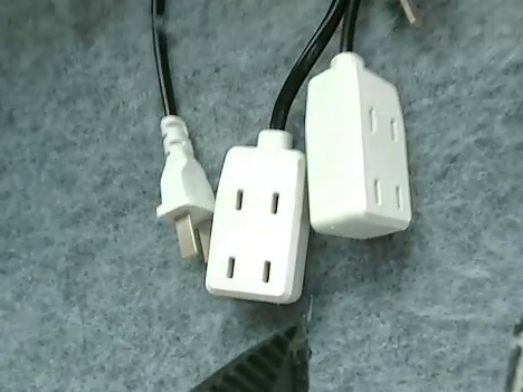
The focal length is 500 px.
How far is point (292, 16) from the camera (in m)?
0.181
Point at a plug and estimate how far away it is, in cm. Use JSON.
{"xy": [357, 170], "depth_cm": 14.4}
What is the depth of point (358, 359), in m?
0.174
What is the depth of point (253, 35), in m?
0.184
